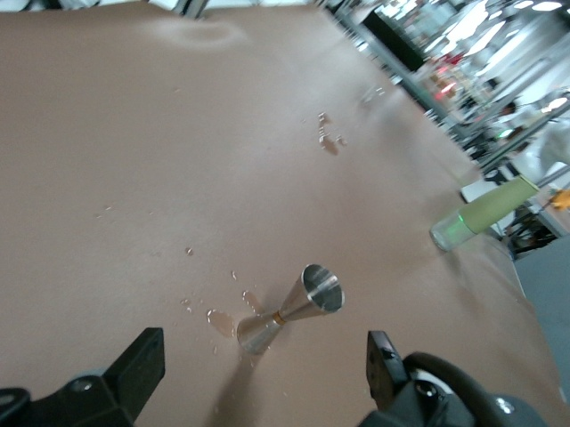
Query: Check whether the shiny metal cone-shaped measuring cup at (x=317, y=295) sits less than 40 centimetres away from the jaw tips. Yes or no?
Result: yes
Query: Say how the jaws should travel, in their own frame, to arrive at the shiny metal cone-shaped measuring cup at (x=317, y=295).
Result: 3.7 centimetres to the right, 2.0 centimetres down and 14.3 centimetres forward
